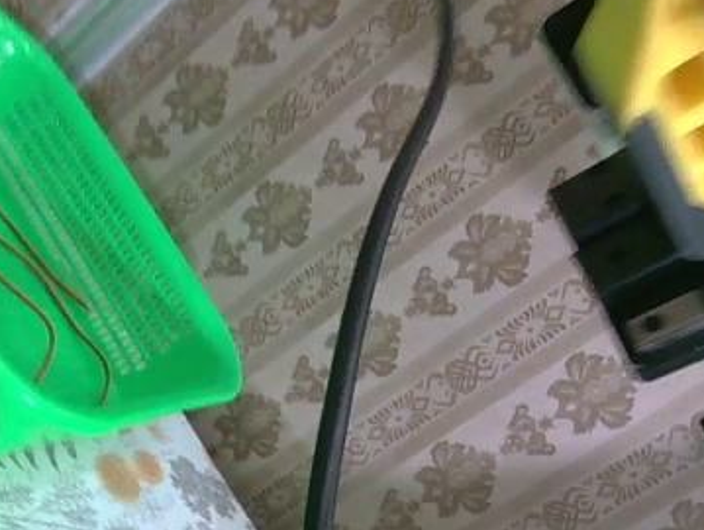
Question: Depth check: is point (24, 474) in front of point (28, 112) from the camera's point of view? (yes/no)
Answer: yes

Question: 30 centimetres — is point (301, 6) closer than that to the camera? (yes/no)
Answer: no

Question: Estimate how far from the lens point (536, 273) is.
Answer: Looks like 63.8 centimetres.

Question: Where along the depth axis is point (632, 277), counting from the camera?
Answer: I'd estimate 21.8 centimetres.

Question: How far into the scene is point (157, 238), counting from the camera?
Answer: 59.3 centimetres or so.

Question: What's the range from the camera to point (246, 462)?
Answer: 69.5 centimetres or so.

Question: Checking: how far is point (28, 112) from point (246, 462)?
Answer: About 35.7 centimetres apart.

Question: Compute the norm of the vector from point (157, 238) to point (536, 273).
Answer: It comes to 30.6 centimetres.

